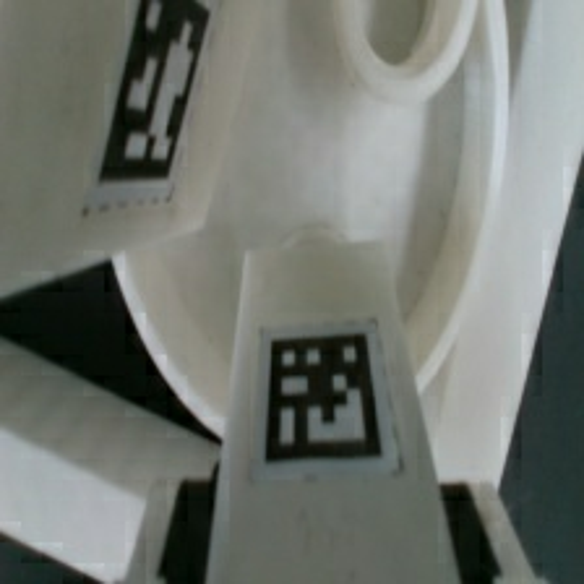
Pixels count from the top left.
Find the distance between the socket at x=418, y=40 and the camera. The socket at x=418, y=40 sits about 11.2 cm away.
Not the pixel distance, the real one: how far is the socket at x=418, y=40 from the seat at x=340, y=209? 3.5 cm or so.
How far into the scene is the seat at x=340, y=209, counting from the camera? 13.0 cm or so.
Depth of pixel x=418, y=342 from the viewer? Approximately 11.9 cm.
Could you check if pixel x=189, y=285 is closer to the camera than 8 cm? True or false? false
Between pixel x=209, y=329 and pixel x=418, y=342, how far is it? I'd say 6.3 cm.
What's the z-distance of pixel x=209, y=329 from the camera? Roughly 12.9 cm.
